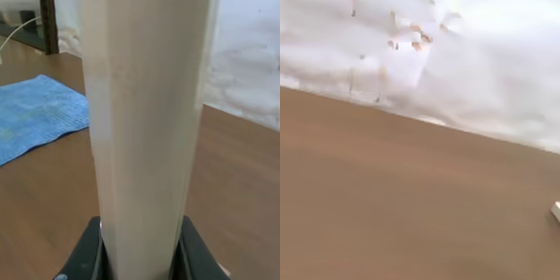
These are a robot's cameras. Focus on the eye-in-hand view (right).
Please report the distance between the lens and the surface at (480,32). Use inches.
25.8

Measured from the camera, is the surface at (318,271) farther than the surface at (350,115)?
No

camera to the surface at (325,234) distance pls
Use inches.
15.4

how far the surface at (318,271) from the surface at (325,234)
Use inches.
1.8

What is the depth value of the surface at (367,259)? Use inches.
15.2

